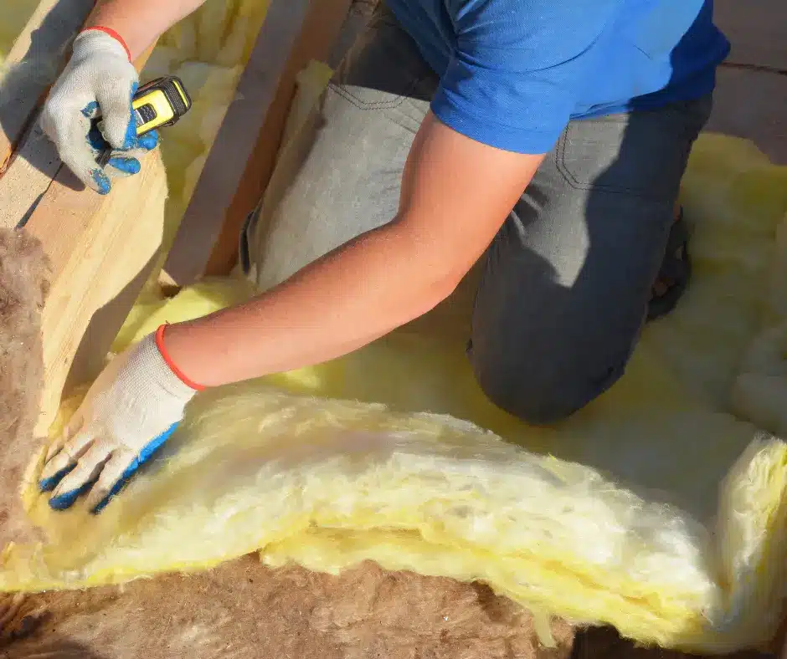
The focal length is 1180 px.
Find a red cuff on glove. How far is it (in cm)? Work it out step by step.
Location: (172, 364)
Edges: (156, 330), (197, 390)
Apparent size = √((197 − 156)² + (390 − 330)²) = 73 px
True size ≈ 7.6 cm
Depth = focal length × true size ÷ apparent size = 1180 × 7.6 ÷ 73 = 122.8 cm
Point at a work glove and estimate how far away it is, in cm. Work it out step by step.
Location: (116, 426)
Edges: (54, 508), (168, 360)
Apparent size = √((168 − 54)² + (508 − 360)²) = 187 px
True size ≈ 19.8 cm
Depth = focal length × true size ÷ apparent size = 1180 × 19.8 ÷ 187 = 124.9 cm
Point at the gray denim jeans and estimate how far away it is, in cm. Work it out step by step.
Location: (536, 252)
Edges: (301, 145), (650, 288)
Apparent size = √((650 − 301)² + (288 − 145)²) = 377 px
True size ≈ 46.7 cm
Depth = focal length × true size ÷ apparent size = 1180 × 46.7 ÷ 377 = 146.2 cm
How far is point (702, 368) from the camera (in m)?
1.513
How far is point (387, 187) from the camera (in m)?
1.562
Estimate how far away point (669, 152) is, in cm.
145.1
